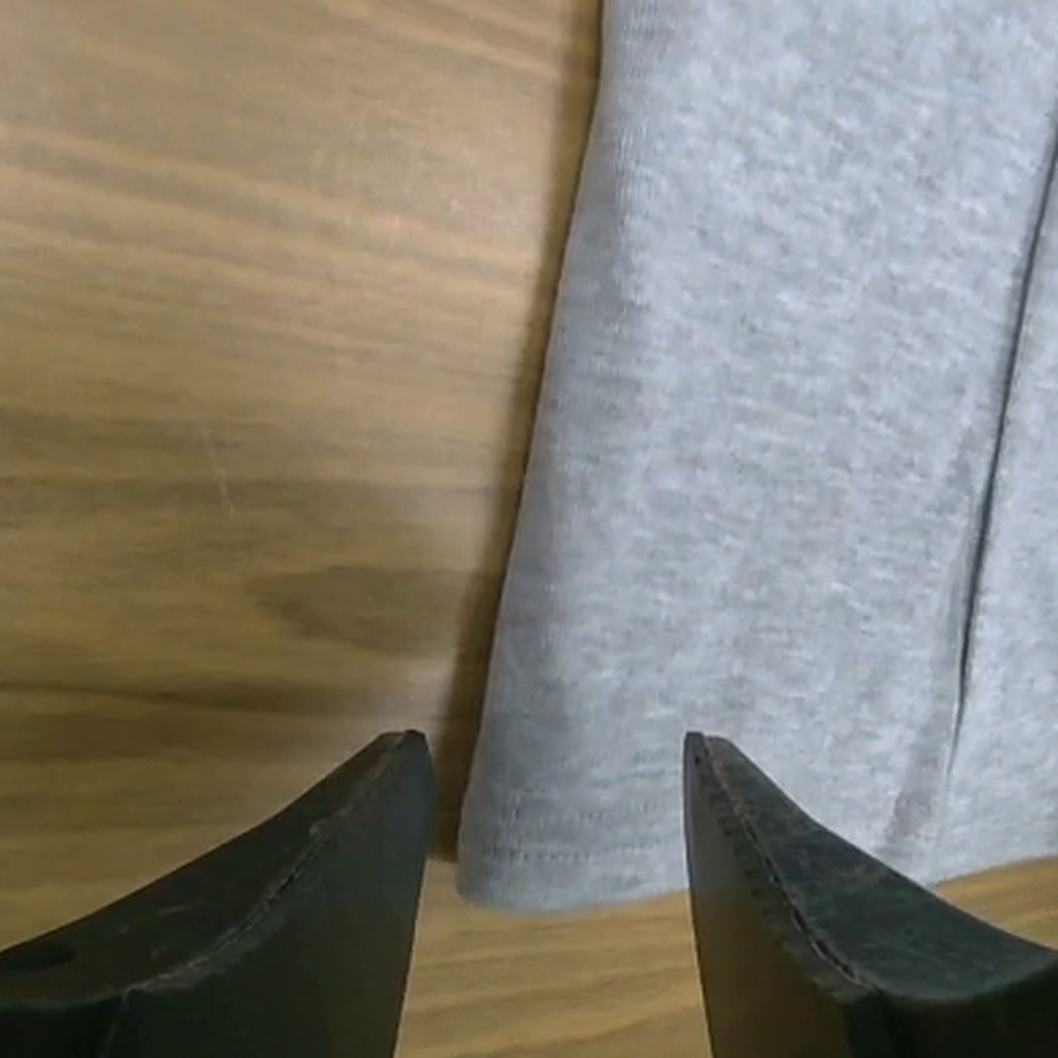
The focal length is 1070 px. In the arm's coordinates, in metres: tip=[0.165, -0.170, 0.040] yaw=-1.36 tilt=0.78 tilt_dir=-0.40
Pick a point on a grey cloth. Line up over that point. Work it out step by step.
Grey cloth: at (958, 275)
Spot straight below the gripper: (461, 692)
Error right in the picture: about 0.103 m
Error up in the picture: about 0.068 m
Picture right, in the arm's axes = (cos(yaw), sin(yaw)) = (cos(-1.36), sin(-1.36)) = (0.209, -0.978)
Picture up, in the arm's axes = (-sin(yaw), cos(yaw)) = (0.978, 0.209)
Move = error right * picture right + error up * picture up = 0.103 * (0.209, -0.978) + 0.068 * (0.978, 0.209) = (0.088, -0.087) m
Goal = tip + move = (0.165, -0.170) + (0.088, -0.087) = (0.253, -0.257) m
Distance to move = sqrt(0.088^2 + (-0.087)^2) = 0.124 m
Lined up before moving (within 0.02 m)? 0.124 >= 0.02, so no
